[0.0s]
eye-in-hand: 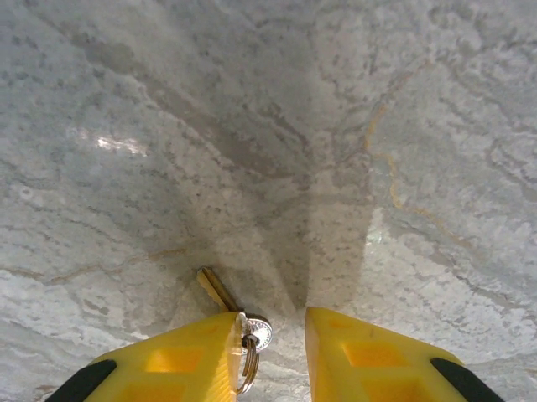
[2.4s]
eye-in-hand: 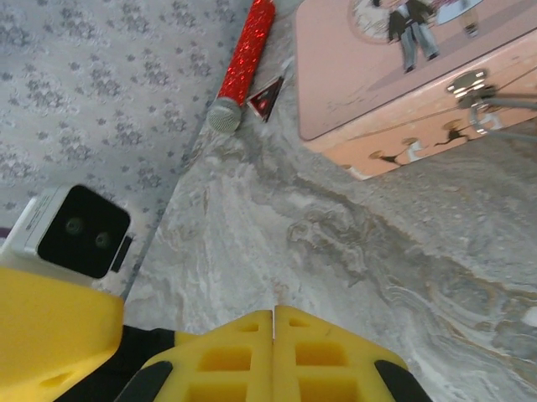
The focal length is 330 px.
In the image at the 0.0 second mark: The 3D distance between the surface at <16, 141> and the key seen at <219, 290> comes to 56 millimetres.
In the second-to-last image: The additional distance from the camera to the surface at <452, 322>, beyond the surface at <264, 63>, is 39 millimetres.
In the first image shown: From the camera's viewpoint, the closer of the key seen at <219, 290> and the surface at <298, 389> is the key seen at <219, 290>.
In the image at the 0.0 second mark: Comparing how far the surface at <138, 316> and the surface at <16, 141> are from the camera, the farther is the surface at <138, 316>.
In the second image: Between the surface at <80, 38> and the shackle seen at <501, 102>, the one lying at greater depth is the surface at <80, 38>.
